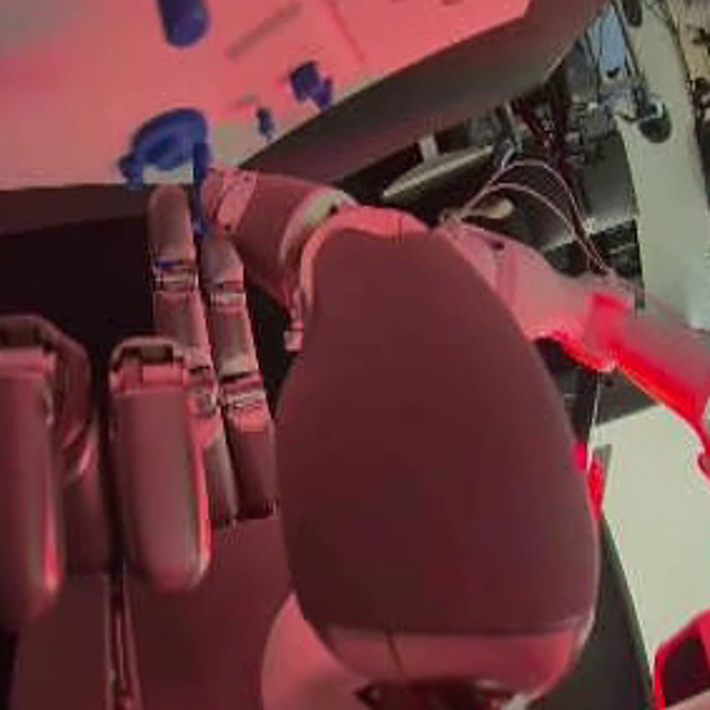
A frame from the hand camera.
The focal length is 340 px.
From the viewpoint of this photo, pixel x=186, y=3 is 7 cm away.
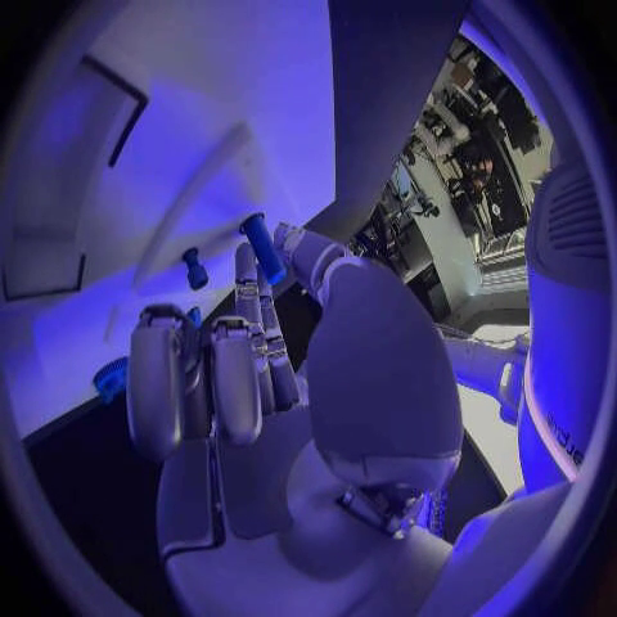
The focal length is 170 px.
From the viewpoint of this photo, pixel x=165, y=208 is 6 cm away.
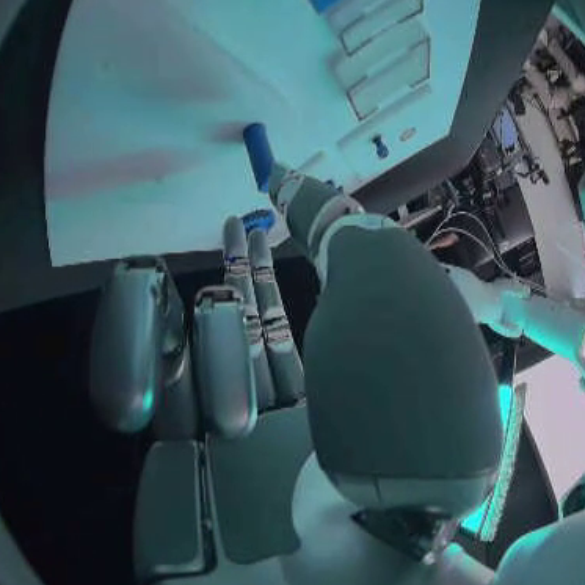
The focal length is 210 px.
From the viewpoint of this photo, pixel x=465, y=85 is 14 cm away.
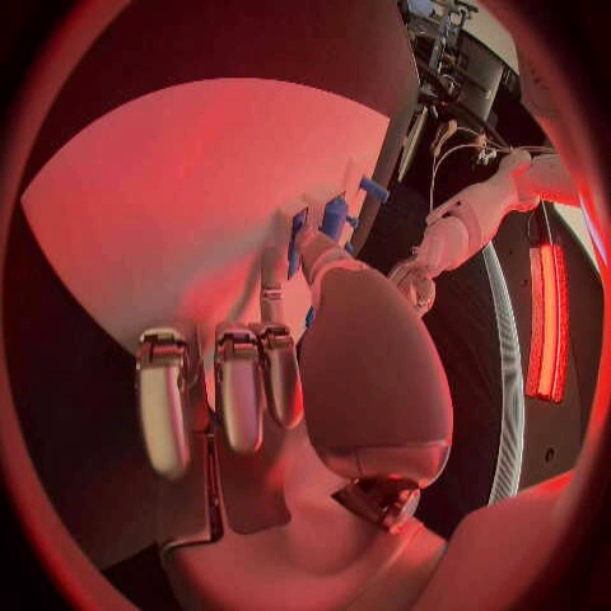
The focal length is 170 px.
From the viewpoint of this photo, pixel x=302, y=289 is 24 cm away.
